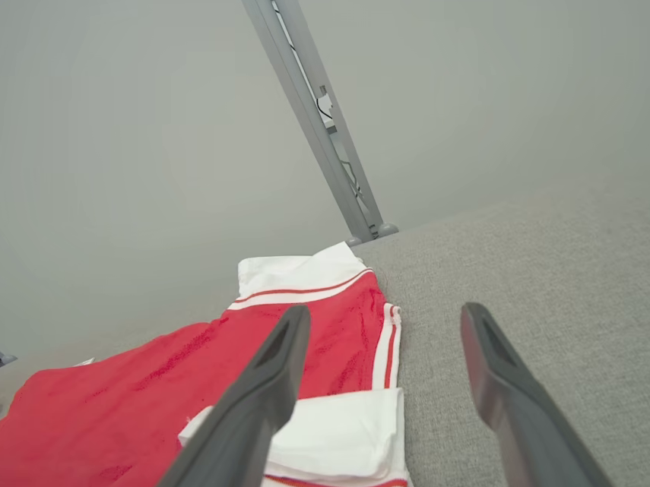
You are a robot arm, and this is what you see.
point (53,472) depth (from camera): 281 mm
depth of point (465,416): 188 mm
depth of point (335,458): 175 mm
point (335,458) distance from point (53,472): 236 mm
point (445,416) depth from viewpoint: 192 mm
